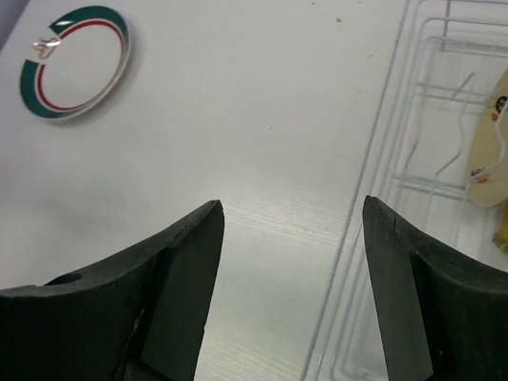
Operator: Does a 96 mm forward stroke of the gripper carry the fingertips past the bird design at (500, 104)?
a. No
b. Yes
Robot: a.
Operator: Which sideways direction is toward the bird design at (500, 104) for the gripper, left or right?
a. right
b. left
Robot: a.
